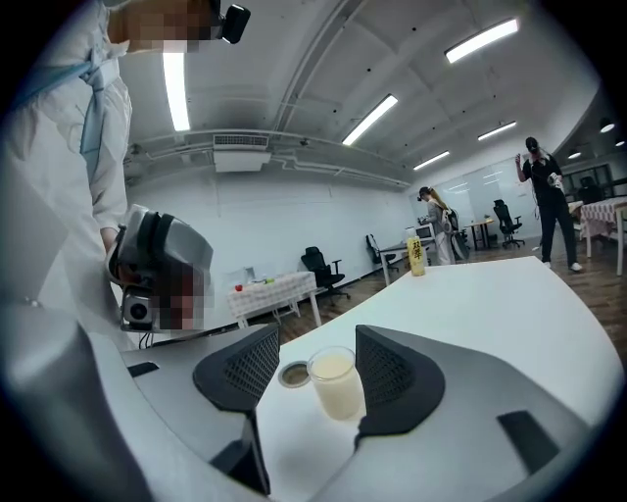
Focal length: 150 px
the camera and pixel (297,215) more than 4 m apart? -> No
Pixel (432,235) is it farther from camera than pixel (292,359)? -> Yes
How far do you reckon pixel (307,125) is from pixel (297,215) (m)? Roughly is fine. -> 1.8 m
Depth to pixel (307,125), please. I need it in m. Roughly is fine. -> 2.3 m
